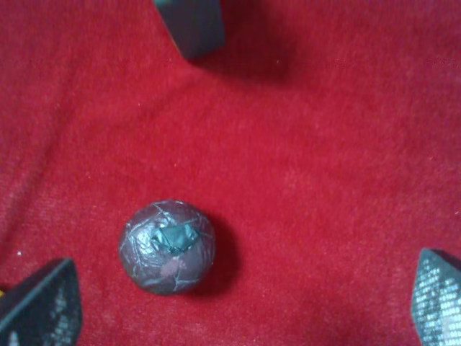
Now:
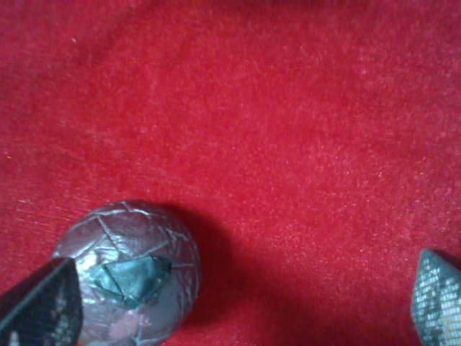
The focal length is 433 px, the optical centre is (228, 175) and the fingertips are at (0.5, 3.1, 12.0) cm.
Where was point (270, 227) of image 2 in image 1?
[260, 225]
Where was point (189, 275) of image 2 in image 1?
[209, 242]
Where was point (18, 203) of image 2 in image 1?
[92, 208]
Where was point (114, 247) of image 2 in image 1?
[165, 219]
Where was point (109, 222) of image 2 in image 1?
[162, 206]
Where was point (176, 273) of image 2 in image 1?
[202, 237]
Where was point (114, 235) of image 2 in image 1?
[165, 212]
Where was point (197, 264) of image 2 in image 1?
[214, 238]
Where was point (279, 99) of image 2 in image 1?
[266, 141]
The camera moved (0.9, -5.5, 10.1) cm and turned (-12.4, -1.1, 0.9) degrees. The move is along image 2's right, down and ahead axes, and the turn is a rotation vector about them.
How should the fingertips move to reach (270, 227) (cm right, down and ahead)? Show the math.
Match in image 1: (260, 225)
Lens distortion: small
With the camera's turn undone = (260, 225) rotated by (12.4, 1.1, -0.9) degrees = (268, 130)
Parallax in y = 130 - 227 = -97 px
Pixels from centre = 130 - 175 = -45 px
Depth = (focal length * move down - pixels from centre * move ahead) / parallax = (433 * (-5.5) - (-45) * 10.1) / (-97) = (-2381.5 - (-454.5)) / (-97) = -1927 / (-97) = 19.9 cm
Right of the camera = (x - centre x) * depth / focal length = (270 - 228) * 19.9 / 433 = 1.9 cm
Down from the camera = (y - centre y) * depth / focal length = (227 - 175) * 19.9 / 433 = 2.4 cm
From the fingertips = (right, down, depth) - fingertips = (1.9, 2.4, 19.9) - (0.5, 3.1, 12.0) = (1.4, -0.7, 7.9) cm
If I closed now, would that point be between the fingertips? no
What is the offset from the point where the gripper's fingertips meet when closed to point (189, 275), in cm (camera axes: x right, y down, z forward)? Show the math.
Match in image 1: (209, 242)
Lens distortion: small
With the camera's turn undone = (209, 242) rotated by (12.4, 1.1, -0.9) degrees = (218, 148)
Parallax in y = 148 - 275 = -127 px
Pixels from centre = 148 - 175 = -27 px
Depth = (focal length * move down - pixels from centre * move ahead) / parallax = (433 * (-5.5) - (-27) * 10.1) / (-127) = (-2381.5 - (-272.7)) / (-127) = -2108.8 / (-127) = 16.6 cm
Right of the camera = (x - centre x) * depth / focal length = (189 - 228) * 16.6 / 433 = -1.5 cm
Down from the camera = (y - centre y) * depth / focal length = (275 - 175) * 16.6 / 433 = 3.8 cm
From the fingertips = (right, down, depth) - fingertips = (-1.5, 3.8, 16.6) - (0.5, 3.1, 12.0) = (-2.0, 0.7, 4.6) cm
If I closed now, would that point be between the fingertips? no
